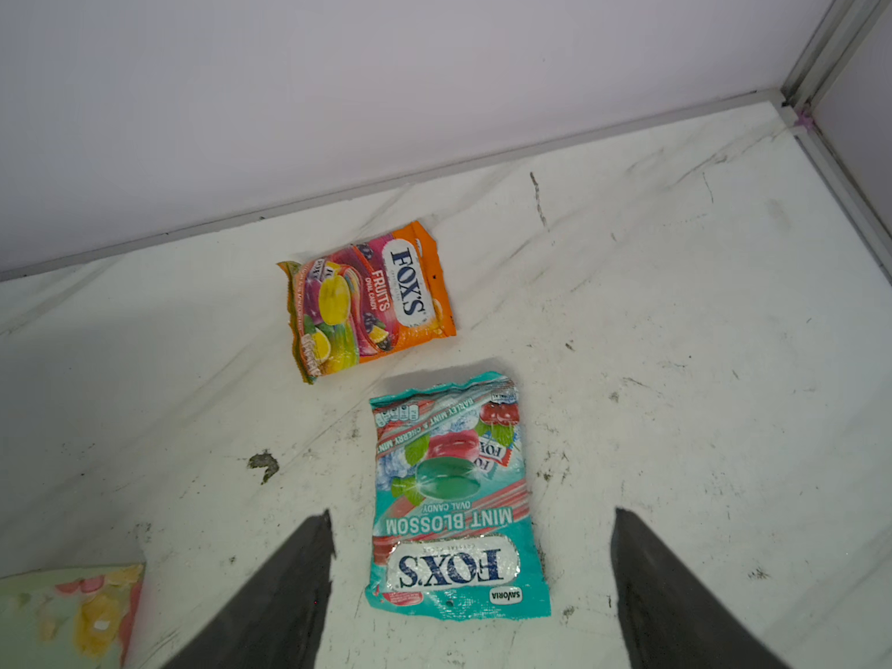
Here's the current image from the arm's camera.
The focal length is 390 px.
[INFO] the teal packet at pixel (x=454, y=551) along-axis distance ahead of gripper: 12 cm
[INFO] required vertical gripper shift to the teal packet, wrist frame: 19 cm down
